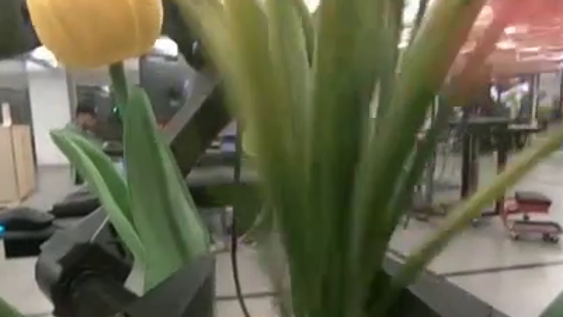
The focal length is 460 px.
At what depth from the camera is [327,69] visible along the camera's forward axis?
0.09 m

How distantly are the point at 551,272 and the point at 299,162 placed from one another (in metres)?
3.44

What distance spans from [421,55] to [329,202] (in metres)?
0.03

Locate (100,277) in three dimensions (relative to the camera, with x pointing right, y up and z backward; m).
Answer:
(-0.153, -0.100, -0.366)

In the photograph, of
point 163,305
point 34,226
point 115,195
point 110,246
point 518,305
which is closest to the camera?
point 163,305

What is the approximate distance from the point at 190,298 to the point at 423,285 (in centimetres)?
4.4

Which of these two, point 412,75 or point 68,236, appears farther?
point 68,236

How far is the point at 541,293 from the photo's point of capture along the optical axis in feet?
8.80

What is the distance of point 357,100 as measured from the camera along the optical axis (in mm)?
88

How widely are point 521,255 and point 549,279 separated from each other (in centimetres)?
45.2

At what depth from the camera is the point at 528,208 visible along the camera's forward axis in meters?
3.91

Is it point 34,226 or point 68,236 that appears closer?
point 68,236

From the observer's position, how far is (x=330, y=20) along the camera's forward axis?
0.09 metres

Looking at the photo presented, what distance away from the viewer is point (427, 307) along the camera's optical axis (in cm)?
7.7

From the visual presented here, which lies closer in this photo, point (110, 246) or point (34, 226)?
point (110, 246)

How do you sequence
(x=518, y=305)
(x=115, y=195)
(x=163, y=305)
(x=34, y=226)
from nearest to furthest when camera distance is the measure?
(x=163, y=305) → (x=115, y=195) → (x=34, y=226) → (x=518, y=305)

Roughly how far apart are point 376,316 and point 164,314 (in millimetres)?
47

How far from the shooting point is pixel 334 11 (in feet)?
0.28

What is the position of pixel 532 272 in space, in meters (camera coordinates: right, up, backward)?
(1.608, -0.740, -2.989)

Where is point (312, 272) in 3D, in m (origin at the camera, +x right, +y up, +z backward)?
(0.006, -0.024, -0.094)

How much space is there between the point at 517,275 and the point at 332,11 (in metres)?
3.34

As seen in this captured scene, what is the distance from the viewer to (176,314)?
0.230 ft

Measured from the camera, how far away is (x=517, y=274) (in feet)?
9.83
